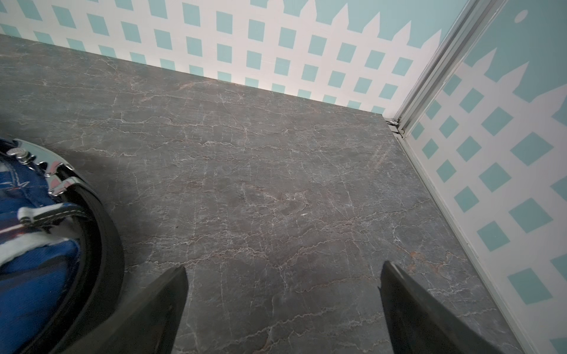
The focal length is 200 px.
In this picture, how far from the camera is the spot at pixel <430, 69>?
About 0.402 meters.
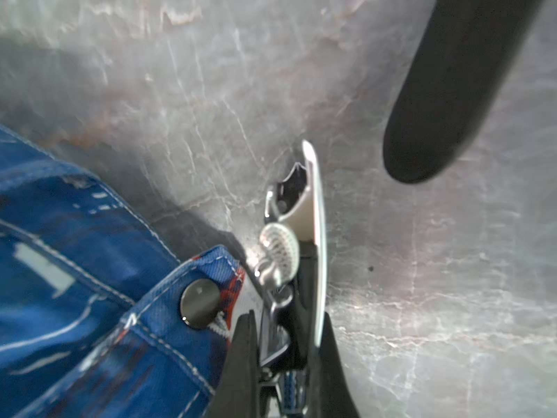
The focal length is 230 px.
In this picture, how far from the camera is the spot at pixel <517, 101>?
About 0.073 meters.
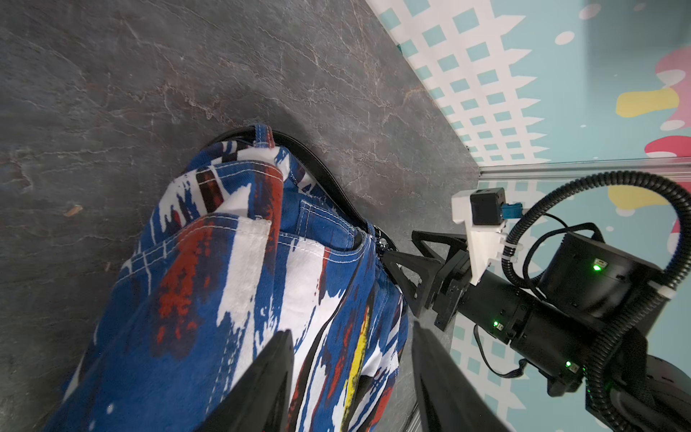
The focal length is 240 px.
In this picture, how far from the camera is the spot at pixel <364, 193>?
About 0.353 meters.
